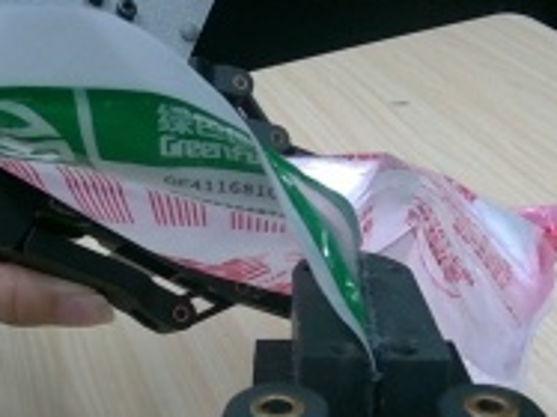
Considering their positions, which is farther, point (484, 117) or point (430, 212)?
point (484, 117)

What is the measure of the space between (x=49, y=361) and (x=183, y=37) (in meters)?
0.242

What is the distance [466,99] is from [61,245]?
0.432 metres

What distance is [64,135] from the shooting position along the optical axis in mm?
111

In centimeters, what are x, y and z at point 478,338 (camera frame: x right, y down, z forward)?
(5.0, 3.2, 15.8)

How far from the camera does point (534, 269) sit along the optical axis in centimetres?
17.0

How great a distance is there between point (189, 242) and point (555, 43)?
597 millimetres

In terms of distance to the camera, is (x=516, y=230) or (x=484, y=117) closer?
(x=516, y=230)

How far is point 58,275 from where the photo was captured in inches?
7.38

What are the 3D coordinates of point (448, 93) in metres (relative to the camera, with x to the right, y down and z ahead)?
(0.143, -0.095, 0.551)

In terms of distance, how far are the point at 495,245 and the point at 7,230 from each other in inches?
5.11

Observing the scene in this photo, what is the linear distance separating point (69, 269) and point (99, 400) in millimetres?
157

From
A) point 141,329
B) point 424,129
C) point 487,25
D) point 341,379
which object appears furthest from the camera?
point 487,25

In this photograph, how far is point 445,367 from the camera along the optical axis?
7.9 cm

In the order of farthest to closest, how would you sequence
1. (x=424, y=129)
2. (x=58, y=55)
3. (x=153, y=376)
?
(x=424, y=129) → (x=153, y=376) → (x=58, y=55)

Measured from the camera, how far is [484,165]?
18.39 inches

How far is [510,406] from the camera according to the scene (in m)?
0.072

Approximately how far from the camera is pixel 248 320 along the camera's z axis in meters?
0.355

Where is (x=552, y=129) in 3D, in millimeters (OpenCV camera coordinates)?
(212, -61, 503)

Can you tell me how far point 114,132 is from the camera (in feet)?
0.342

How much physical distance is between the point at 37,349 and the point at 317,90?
12.67 inches

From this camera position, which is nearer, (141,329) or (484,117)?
(141,329)

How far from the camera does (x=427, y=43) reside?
62.7 centimetres
